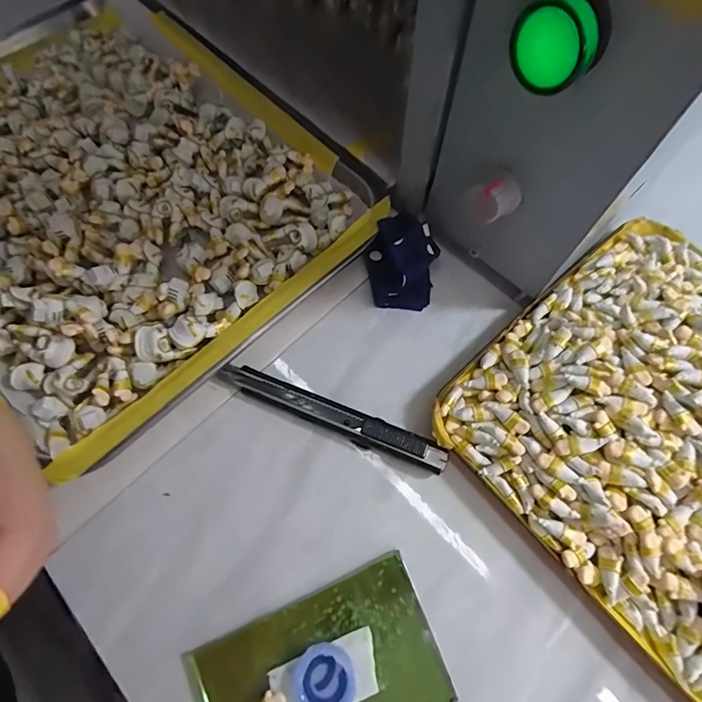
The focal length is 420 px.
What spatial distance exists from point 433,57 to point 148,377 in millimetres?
213

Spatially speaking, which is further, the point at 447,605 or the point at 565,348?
the point at 565,348

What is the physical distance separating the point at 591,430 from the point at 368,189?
19.0 centimetres

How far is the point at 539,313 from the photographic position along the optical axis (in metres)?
0.24

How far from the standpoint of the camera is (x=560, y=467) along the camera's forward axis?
19.7cm

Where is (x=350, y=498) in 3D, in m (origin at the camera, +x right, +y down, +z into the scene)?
(0.000, 0.077, 0.217)

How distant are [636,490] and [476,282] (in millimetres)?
139

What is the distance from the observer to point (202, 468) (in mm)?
224

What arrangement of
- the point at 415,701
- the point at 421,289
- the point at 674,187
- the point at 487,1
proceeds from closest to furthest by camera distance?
the point at 487,1 < the point at 415,701 < the point at 421,289 < the point at 674,187

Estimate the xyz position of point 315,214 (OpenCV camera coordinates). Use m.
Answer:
(-0.023, -0.089, 0.270)

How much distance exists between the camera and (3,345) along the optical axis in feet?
0.78

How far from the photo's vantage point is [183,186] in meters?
0.28

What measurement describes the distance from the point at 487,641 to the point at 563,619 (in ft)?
0.12

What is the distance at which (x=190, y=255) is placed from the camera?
0.832 feet

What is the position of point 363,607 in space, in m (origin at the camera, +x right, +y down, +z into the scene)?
(0.006, 0.121, 0.196)

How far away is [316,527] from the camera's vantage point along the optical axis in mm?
213

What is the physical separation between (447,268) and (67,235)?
235 millimetres

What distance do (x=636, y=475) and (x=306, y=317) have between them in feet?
0.61

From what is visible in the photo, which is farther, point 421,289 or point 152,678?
point 421,289

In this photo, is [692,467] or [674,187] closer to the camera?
[692,467]

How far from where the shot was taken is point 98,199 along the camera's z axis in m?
0.27

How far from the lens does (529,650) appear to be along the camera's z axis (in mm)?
191

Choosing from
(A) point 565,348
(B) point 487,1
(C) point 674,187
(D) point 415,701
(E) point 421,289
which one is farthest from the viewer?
(C) point 674,187
